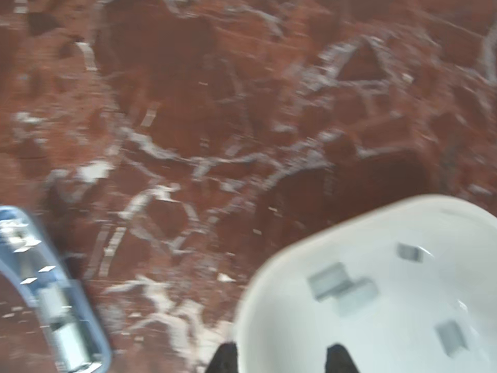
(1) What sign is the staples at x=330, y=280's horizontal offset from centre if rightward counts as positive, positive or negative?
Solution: positive
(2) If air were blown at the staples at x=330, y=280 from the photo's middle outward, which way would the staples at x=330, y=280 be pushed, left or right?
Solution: right
